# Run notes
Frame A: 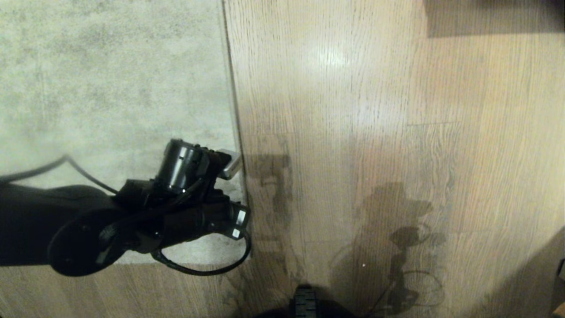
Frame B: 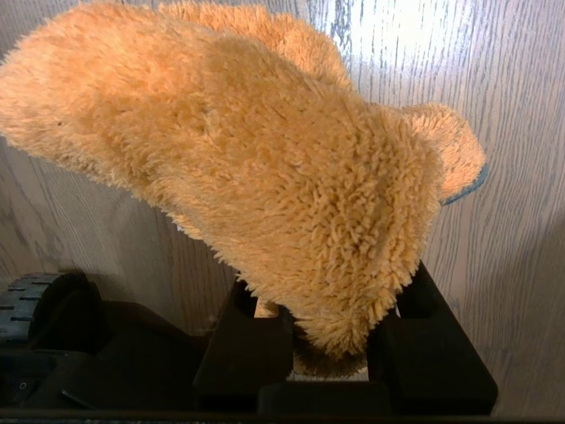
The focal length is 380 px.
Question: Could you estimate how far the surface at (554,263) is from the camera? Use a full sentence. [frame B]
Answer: The range from the camera to the surface at (554,263) is 49.5 cm.

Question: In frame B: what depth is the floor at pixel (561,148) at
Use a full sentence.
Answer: The floor at pixel (561,148) appears at a camera distance of 42.7 cm.

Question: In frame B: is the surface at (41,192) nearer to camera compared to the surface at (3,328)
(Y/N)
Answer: N

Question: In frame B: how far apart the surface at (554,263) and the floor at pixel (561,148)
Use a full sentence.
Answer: The vector from the surface at (554,263) to the floor at pixel (561,148) has a length of 16.3 cm.

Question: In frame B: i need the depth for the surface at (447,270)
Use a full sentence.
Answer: Measured from the camera, the surface at (447,270) is 50.2 cm away.

